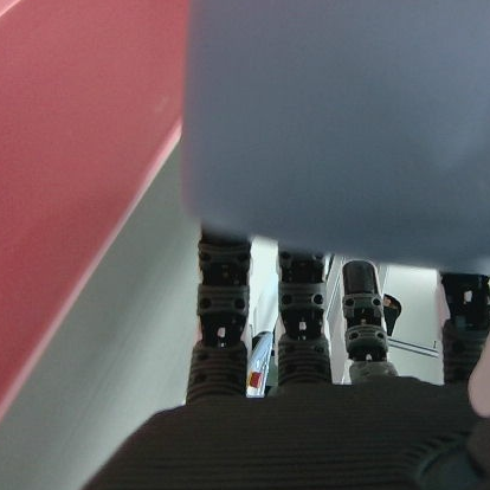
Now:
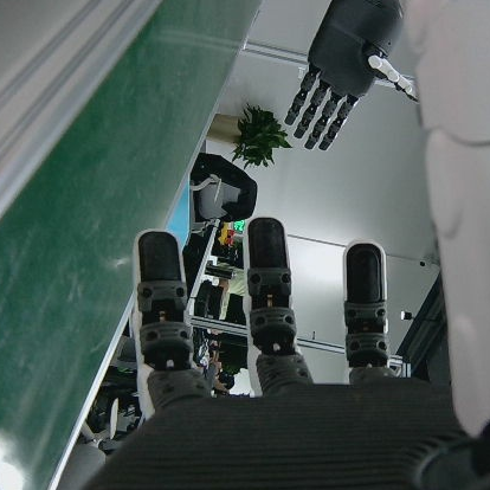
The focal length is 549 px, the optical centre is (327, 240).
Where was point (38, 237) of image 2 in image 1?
hidden
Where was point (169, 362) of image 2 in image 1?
on the gripper
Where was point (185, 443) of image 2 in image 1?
on the gripper
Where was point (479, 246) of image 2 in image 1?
moved
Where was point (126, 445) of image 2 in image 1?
on the gripper
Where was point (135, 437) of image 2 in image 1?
on the gripper
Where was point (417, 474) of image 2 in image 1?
on the gripper
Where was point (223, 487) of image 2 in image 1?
on the gripper
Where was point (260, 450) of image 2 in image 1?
on the gripper
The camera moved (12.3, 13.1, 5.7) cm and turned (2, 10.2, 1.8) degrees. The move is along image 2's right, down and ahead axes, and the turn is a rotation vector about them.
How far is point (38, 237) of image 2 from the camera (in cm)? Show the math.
Match in image 1: hidden, so can't triangulate
Depth ≈ 31.8 cm
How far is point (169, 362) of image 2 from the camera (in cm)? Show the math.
Match in image 1: it moves with the camera, so can't triangulate
Depth ≈ 18.5 cm
